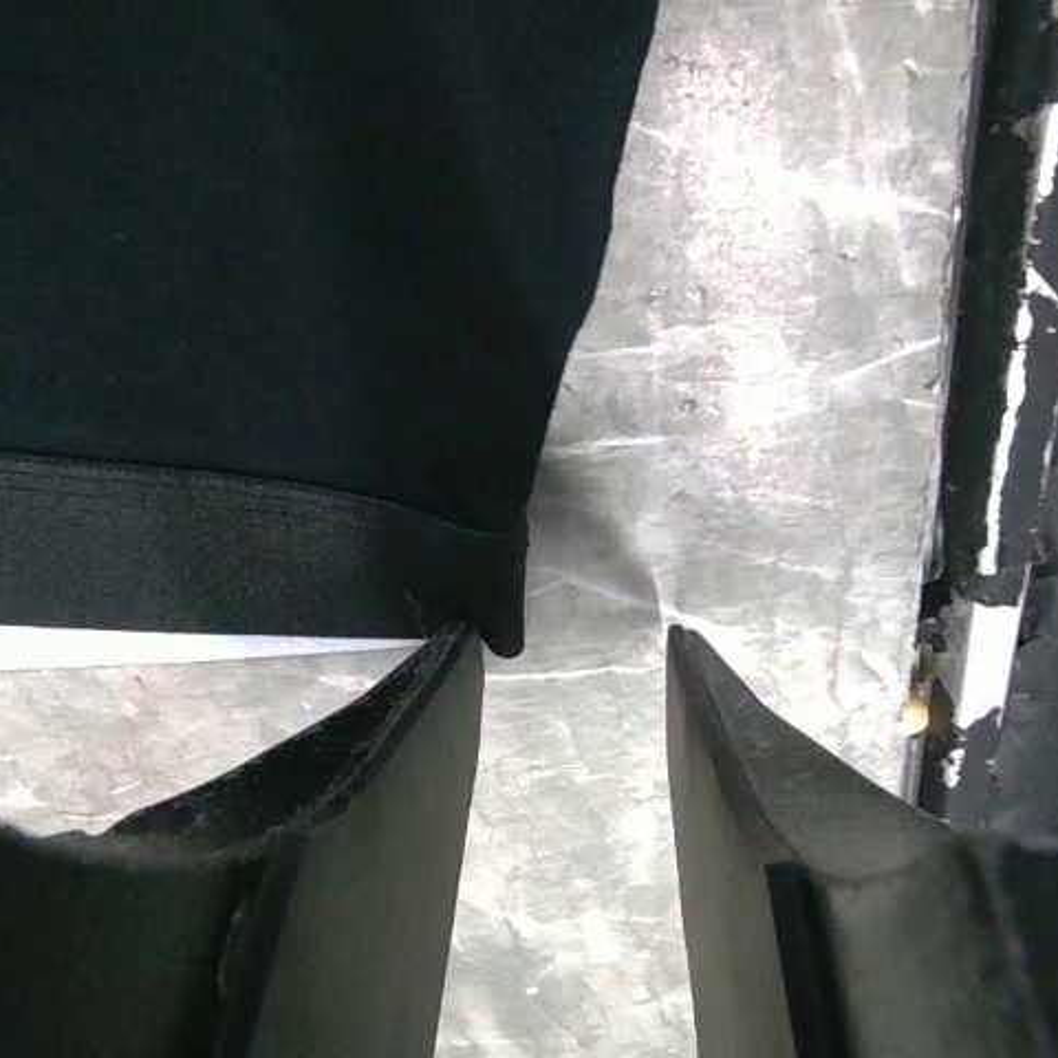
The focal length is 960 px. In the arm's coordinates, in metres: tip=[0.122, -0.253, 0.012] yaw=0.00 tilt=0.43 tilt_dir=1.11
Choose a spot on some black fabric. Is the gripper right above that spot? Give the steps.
Black fabric: pixel (190, 236)
Spot straight below the gripper: (567, 625)
Error right in the image ~ -0.044 m
Error up in the image ~ 0.065 m
Image right, in the arm's axes = (cos(yaw), sin(yaw)) = (cos(0.00), sin(0.00)) = (1.000, 0.000)
Image up, in the arm's axes = (-sin(yaw), cos(yaw)) = (0.000, 1.000)
Move = error right * image right + error up * image up = -0.044 * (1.000, 0.000) + 0.065 * (0.000, 1.000) = (-0.044, 0.065) m
New position = tip + move = (0.122, -0.253) + (-0.044, 0.065) = (0.078, -0.188) m
Distance to move = sqrt((-0.044)**2 + 0.065**2) = 0.078 m
Lined up (within 0.02 m)? 0.078 >= 0.02, so no
